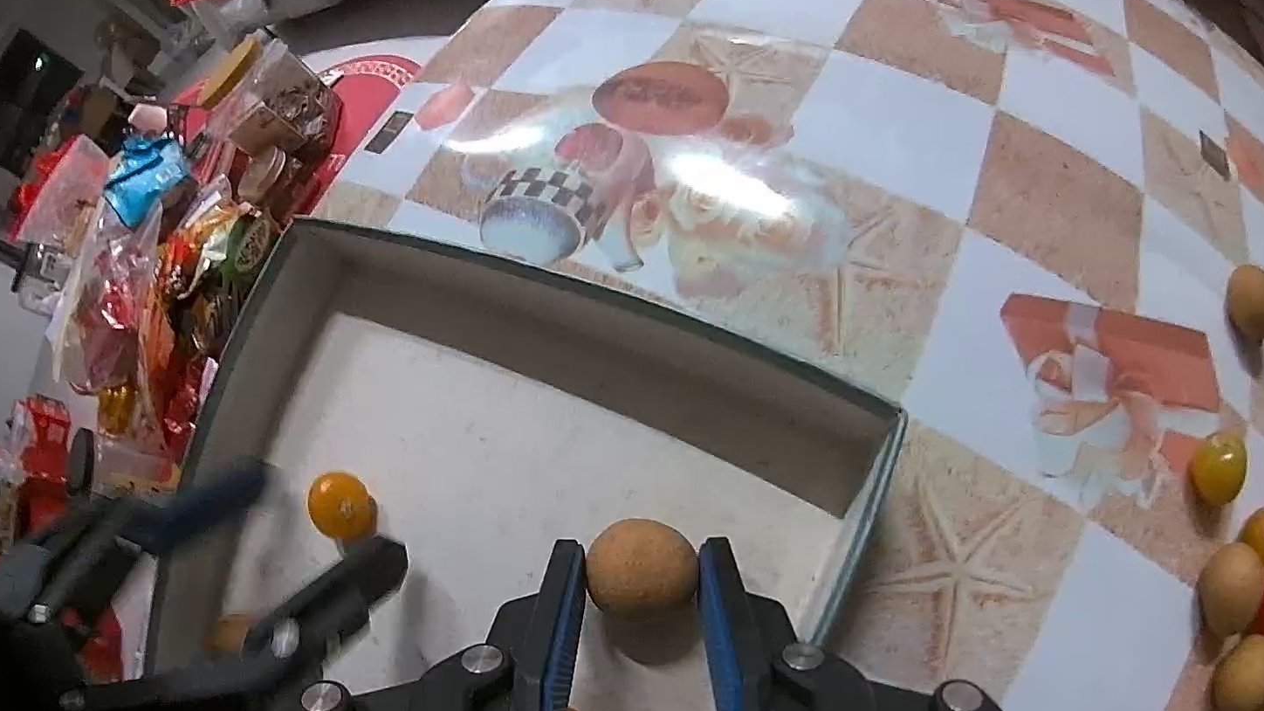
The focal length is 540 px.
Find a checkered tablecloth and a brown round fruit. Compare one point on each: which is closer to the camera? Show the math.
Checkered tablecloth: pixel (914, 89), depth ≈ 14.7 cm
Brown round fruit: pixel (641, 569), depth ≈ 11.1 cm
Compare the depths: 11.1 < 14.7
Closer: brown round fruit
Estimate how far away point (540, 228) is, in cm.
17.1
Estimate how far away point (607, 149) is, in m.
0.17
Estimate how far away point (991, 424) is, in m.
0.12
